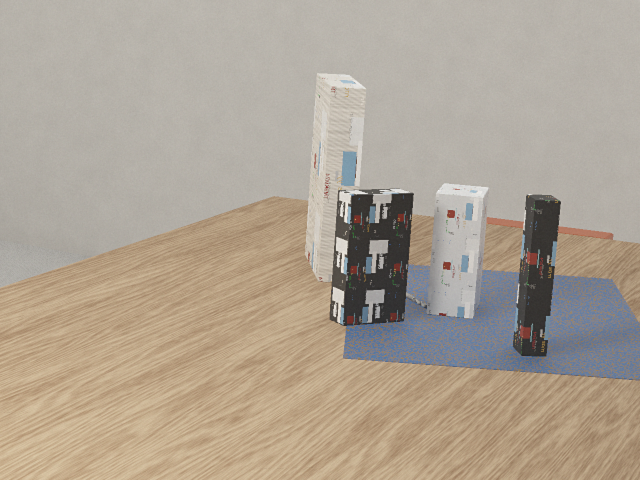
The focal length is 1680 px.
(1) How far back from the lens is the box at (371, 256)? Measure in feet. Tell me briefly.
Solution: Approximately 7.3 ft.
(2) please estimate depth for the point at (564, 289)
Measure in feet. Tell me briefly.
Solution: About 8.4 ft.
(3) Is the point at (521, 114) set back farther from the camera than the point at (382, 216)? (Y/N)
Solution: Y
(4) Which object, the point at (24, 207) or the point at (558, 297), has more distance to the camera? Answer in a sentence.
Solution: The point at (24, 207), it's more distant.
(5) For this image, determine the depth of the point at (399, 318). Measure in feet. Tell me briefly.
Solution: Somewhere near 7.5 ft.
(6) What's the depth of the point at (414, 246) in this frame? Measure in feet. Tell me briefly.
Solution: 9.3 ft or so.
